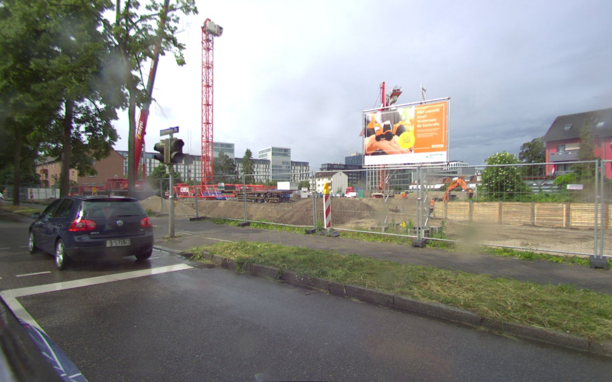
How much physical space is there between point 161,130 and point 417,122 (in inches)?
333

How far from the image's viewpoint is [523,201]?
36.1 m

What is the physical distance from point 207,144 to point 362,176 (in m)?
74.9

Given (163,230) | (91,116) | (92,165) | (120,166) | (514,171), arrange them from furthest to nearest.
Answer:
(120,166) → (514,171) → (92,165) → (91,116) → (163,230)

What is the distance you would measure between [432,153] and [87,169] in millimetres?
20448

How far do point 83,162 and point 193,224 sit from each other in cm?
1114

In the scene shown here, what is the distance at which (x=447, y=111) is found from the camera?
33.3 ft

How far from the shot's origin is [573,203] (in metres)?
32.5

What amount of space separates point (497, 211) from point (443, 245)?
3455cm

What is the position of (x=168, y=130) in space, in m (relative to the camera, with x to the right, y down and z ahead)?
(-4.11, -1.79, 9.86)

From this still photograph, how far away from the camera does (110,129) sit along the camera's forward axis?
18.7 meters

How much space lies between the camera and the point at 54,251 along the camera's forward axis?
647cm

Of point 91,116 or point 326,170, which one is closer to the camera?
point 326,170

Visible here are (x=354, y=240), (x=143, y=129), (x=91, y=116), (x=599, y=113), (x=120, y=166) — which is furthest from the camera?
(x=120, y=166)

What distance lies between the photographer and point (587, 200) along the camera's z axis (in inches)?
1298

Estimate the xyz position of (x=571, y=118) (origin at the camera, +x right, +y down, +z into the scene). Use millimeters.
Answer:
(42090, -10878, 49512)

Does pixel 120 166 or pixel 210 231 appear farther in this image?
pixel 120 166

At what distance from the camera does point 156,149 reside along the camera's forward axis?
9.69 meters

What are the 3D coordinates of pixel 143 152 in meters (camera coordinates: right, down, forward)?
(-30.42, -7.03, 61.47)

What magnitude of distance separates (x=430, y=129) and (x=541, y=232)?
24982mm

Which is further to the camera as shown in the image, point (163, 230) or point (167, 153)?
point (167, 153)

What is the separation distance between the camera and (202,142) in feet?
257

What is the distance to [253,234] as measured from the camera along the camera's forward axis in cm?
1021
